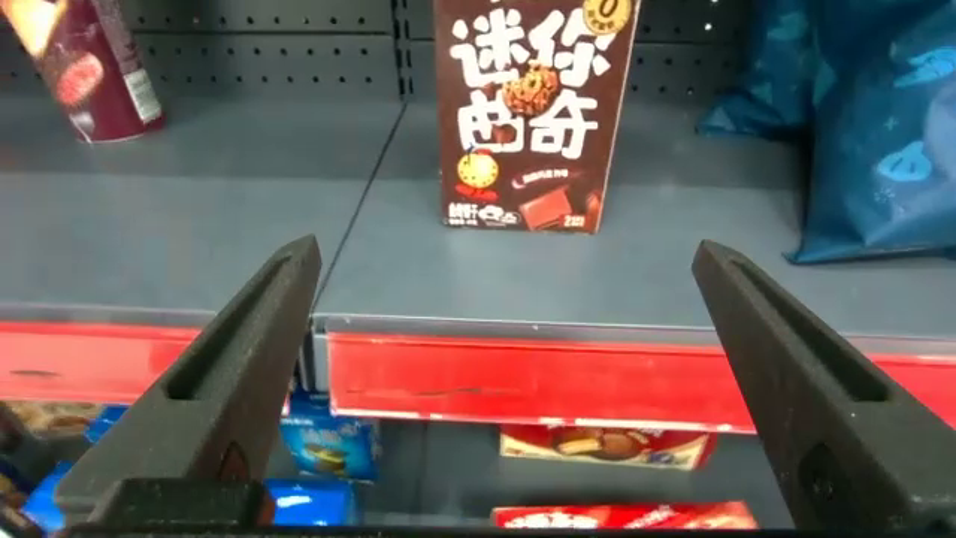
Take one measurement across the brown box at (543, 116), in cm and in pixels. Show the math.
Real span: about 9.2 cm
Edge pixels: (439, 116), (617, 116)
Span in the image = 617 - 439 = 178 px
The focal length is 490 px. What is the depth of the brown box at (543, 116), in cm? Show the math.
Depth = focal length * real span / span in the image = 490 * 9.2 / 178 = 25.3 cm
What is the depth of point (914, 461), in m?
0.07
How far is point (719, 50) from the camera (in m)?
0.43
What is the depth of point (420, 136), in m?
0.39
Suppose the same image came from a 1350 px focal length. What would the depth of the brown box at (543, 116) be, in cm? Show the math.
Depth = focal length * real span / span in the image = 1350 * 9.2 / 178 = 69.8 cm
